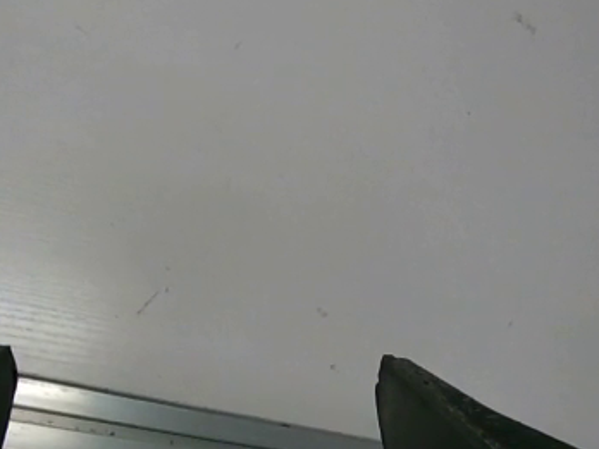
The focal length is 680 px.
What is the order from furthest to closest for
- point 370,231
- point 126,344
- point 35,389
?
point 370,231 > point 126,344 > point 35,389

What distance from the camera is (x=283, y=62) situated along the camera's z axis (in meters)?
0.54

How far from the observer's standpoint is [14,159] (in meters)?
0.44

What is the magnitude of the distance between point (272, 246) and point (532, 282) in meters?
0.23

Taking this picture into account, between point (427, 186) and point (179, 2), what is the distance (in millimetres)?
240

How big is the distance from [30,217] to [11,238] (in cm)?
1.9

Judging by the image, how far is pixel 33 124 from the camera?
0.45 metres

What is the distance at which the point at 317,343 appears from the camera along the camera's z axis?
1.607ft

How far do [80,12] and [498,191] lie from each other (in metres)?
0.36

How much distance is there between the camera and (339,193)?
52.8cm

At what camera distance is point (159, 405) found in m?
0.44

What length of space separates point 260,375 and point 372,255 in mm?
129

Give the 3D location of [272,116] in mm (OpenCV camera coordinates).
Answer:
(-21, -81, 523)

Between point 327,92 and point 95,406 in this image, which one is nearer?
point 95,406

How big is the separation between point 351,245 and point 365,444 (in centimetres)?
14.8

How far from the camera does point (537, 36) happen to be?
649 millimetres

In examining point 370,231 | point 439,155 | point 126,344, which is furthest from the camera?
point 439,155

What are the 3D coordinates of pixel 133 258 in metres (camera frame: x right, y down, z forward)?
(-0.114, 0.023, 0.453)

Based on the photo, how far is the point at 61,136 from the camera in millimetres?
456

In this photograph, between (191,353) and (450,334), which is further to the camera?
(450,334)

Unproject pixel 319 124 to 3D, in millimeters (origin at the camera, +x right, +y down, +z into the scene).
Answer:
(14, -76, 537)

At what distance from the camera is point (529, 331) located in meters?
0.56

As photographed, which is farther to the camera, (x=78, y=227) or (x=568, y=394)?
(x=568, y=394)
